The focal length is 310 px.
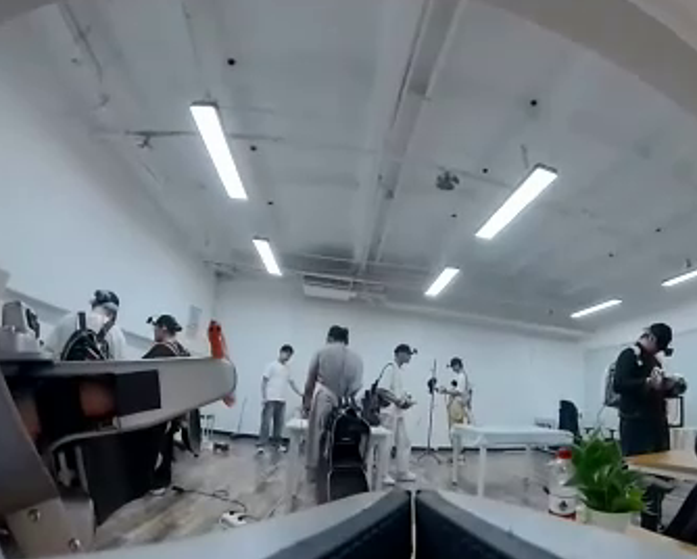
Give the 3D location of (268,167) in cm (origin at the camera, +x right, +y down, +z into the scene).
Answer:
(-96.4, -132.8, 379.3)

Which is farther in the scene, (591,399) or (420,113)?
(591,399)

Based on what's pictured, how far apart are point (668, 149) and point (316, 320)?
5.92 m

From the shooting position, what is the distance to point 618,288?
194.24 inches

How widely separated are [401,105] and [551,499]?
291.7cm

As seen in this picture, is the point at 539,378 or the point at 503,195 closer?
the point at 503,195

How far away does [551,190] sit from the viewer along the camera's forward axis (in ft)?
11.44

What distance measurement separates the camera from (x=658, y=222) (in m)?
3.31

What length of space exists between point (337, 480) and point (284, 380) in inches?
135.65

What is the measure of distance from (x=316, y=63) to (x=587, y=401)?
6847mm

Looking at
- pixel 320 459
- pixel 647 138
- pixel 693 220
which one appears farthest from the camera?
pixel 693 220

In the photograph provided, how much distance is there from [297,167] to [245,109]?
966 millimetres

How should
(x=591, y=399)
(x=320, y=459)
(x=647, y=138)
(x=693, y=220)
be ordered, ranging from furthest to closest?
1. (x=591, y=399)
2. (x=693, y=220)
3. (x=647, y=138)
4. (x=320, y=459)

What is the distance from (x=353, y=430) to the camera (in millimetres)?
2077

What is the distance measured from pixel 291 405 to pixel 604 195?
5.99m

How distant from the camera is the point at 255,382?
5.72m

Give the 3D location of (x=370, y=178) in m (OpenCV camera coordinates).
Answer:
(0.232, -1.184, 3.692)

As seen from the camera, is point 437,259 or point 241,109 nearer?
point 241,109

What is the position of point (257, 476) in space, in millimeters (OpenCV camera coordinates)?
(-1167, 2269, 3293)

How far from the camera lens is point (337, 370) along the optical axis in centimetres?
236.3

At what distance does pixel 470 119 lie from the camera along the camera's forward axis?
9.403ft

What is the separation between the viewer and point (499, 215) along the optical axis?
283.3cm

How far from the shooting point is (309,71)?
2578 millimetres
